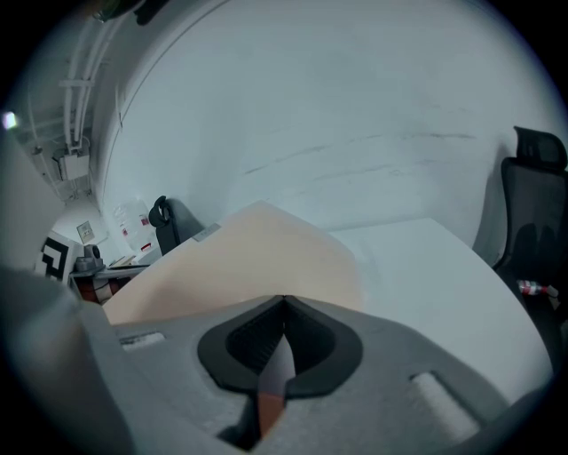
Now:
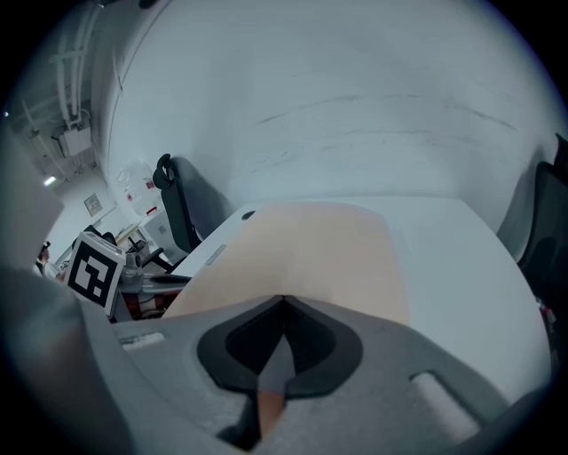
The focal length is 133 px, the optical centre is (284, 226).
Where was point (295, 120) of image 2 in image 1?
[274, 171]
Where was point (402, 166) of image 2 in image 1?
[368, 200]
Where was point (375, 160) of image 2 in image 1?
[344, 198]
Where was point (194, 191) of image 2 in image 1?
[188, 230]
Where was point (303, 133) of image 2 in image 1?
[280, 182]
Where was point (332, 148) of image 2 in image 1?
[306, 193]
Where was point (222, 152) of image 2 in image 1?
[213, 197]
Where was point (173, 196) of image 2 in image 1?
[168, 235]
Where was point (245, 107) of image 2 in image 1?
[232, 160]
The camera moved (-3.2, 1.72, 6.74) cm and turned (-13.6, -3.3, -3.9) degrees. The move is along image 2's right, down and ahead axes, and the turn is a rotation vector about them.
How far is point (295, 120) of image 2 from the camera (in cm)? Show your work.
Same point in image 1: (274, 171)
Lens distortion: too large to triangulate
Depth by eye ~ 36.3 cm
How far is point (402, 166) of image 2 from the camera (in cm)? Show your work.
Same point in image 1: (368, 200)
Lens distortion: too large to triangulate
Depth by eye ~ 32.1 cm
